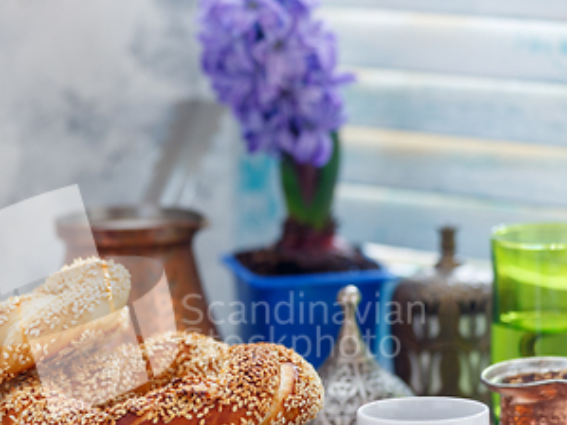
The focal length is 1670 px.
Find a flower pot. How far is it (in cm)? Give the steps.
Position in the image: (310, 308)
Edge pixels: (232, 310), (385, 315)
Size in pixels = sqrt((385 - 232)**2 + (315 - 310)**2) = 153 px
True size ~ 9.2 cm
Distance from the camera = focal length * true size / size in pixels = 1670 * 9.2 / 153 = 100.4 cm
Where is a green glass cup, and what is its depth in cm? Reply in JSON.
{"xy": [550, 291], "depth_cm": 85.2}
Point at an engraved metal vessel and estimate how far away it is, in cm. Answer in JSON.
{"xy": [346, 389], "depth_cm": 83.8}
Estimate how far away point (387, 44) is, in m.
1.104
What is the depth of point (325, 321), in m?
0.995
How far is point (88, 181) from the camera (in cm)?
111.6
